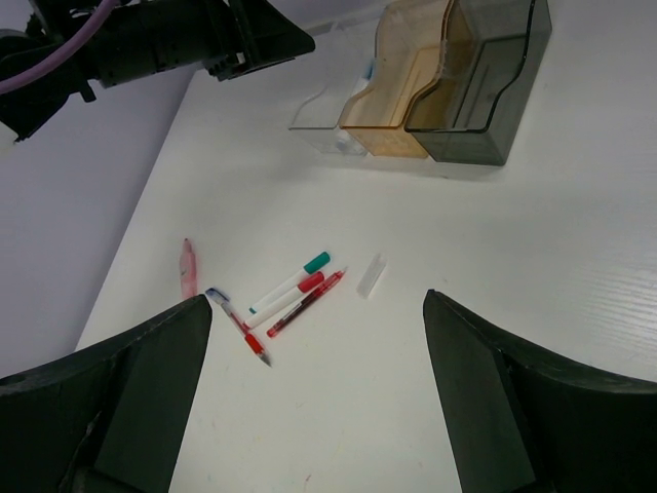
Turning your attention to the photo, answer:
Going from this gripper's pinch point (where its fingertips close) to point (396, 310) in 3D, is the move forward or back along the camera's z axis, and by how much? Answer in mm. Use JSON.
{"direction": "forward", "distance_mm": 233}

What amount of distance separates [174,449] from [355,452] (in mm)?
282

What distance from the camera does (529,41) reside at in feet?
1.166

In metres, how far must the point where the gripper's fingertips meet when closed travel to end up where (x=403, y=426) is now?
0.241

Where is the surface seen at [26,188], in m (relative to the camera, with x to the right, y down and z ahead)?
(-0.522, -0.105, 0.688)

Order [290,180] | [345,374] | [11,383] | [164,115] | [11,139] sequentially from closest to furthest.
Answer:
[11,383]
[11,139]
[345,374]
[290,180]
[164,115]

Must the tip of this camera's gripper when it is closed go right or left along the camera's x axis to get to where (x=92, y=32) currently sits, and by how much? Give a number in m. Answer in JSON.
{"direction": "left", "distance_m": 0.172}

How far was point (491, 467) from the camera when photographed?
0.088 metres

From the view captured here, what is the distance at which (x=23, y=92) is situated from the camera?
0.295m

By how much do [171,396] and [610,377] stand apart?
0.104 metres

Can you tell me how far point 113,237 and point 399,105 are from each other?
628 mm

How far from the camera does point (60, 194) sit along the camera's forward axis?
0.725 metres

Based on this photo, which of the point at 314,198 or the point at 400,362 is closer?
the point at 400,362

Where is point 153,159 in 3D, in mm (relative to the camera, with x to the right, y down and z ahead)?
(-366, -186, 836)

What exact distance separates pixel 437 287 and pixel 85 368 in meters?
0.320

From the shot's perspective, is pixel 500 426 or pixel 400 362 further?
pixel 400 362

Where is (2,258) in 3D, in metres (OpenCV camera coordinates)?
(-0.555, 0.015, 0.679)

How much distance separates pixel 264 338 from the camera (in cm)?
47.2

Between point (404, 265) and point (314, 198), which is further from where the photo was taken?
point (314, 198)

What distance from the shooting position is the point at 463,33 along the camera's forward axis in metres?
0.403

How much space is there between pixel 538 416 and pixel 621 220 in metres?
0.296

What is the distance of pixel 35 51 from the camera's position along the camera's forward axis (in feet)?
0.949

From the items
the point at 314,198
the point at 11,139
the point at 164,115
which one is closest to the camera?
the point at 11,139

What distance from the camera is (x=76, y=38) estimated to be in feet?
0.956

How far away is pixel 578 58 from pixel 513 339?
0.371 meters

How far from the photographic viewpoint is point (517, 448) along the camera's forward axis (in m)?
0.075

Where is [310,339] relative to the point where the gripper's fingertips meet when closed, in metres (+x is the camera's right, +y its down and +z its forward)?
(-0.016, 0.076, 0.282)
